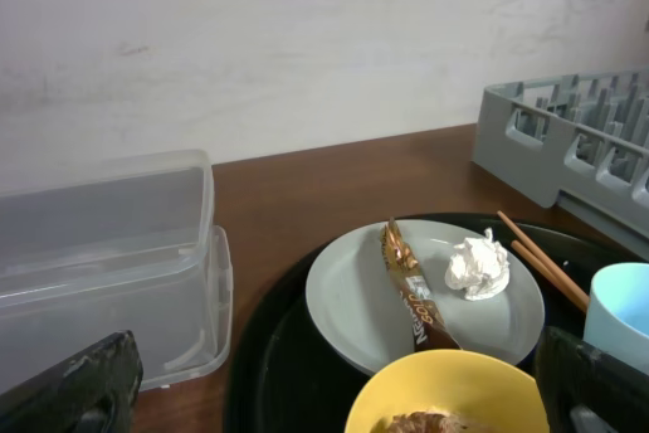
Query: hey which is nearer the gripper tips, the brown-gold wrapper or the white tissue?
Result: the brown-gold wrapper
Query: Quick one: depth of the chopstick at (528, 249)?
Result: 379 mm
Query: To point directly at the yellow bowl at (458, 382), which way does the arm need to shift in the wrist camera view, upward or downward?
Result: down
